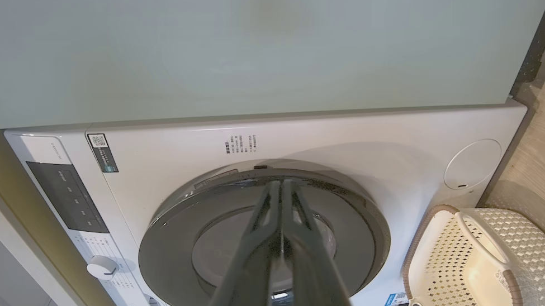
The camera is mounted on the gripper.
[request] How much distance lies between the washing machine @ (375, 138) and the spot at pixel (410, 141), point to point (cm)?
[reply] It comes to 6 cm.
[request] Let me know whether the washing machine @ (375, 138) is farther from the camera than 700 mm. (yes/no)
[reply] no
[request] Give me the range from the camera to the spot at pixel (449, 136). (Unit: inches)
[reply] Close to 17 in.
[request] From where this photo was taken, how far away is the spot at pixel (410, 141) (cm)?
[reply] 43 cm, roughly.
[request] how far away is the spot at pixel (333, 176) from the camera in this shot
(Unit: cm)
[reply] Depth: 44 cm.
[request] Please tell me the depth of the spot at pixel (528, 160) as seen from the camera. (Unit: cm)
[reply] Roughly 45 cm.
